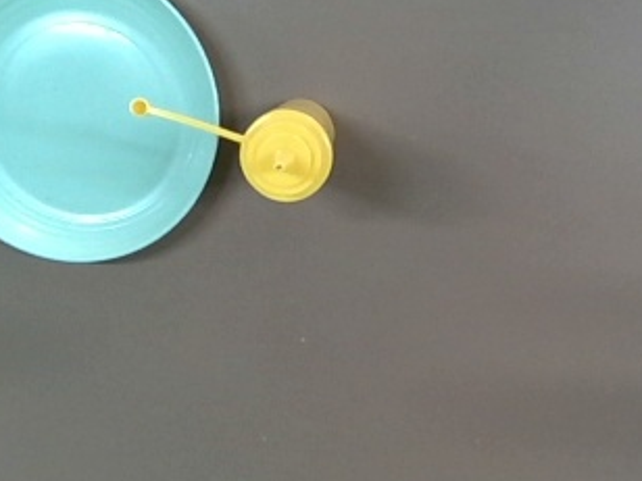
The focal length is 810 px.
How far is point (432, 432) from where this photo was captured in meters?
0.59

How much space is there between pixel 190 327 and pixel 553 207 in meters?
0.27

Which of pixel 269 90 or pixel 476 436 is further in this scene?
pixel 476 436

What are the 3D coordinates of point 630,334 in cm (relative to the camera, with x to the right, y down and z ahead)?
(22.4, 6.8, 56.8)

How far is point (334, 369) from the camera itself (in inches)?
23.23

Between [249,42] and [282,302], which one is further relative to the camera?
[282,302]

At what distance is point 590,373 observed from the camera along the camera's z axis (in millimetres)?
576

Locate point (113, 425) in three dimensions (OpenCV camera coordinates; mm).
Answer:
(-153, 138, 613)

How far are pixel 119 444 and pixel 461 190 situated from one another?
12.47 inches

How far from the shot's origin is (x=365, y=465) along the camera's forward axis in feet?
1.98

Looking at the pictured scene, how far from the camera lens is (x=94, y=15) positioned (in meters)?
0.55

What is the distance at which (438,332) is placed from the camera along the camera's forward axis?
57.8 cm

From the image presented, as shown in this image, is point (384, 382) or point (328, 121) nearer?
point (328, 121)

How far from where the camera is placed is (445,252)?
1.854 ft

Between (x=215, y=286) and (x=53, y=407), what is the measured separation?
0.513 ft

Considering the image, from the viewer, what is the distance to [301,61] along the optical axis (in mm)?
546

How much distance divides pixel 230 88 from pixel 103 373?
230 millimetres

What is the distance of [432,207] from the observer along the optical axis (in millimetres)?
559

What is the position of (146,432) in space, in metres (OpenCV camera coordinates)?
(-0.129, 0.143, 0.612)

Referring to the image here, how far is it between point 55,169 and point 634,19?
40.6 cm

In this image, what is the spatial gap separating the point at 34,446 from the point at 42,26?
309 mm
